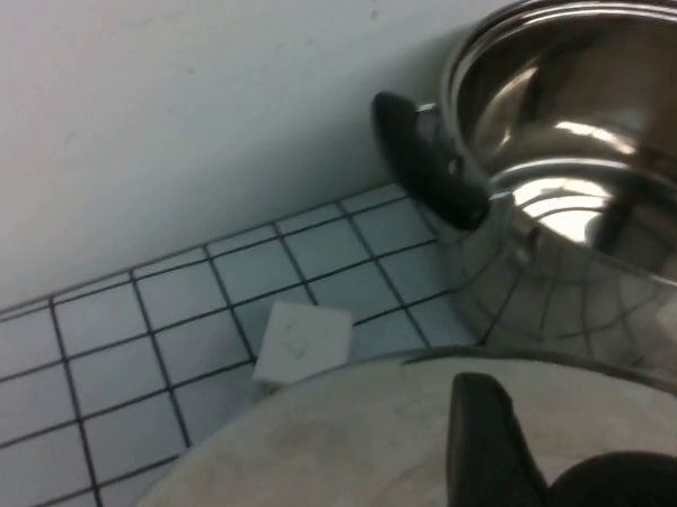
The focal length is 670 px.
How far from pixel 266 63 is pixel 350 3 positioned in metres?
0.055

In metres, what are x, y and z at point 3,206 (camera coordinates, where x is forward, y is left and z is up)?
(0.360, 0.178, 0.025)

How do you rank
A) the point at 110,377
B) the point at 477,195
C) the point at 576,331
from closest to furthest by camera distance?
the point at 477,195
the point at 576,331
the point at 110,377

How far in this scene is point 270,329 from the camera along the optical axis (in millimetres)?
377

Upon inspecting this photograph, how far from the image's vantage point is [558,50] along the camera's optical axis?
43.8 centimetres

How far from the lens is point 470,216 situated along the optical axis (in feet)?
0.947

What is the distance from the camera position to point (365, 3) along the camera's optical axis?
1.219 feet

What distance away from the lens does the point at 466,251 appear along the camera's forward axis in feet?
1.227

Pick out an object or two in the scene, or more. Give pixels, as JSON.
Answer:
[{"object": "lid", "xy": [335, 448]}]

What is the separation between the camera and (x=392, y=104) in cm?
31.6

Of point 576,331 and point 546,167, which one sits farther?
point 546,167

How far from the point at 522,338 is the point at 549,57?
0.189 metres

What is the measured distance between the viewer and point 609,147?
475 mm

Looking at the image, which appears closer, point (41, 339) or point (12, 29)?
point (12, 29)

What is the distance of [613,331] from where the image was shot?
0.315 meters

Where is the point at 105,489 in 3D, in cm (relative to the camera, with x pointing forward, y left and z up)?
(33.8, 11.6, -11.8)

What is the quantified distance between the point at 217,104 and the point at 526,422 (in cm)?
26.0

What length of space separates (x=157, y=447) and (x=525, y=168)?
0.987ft
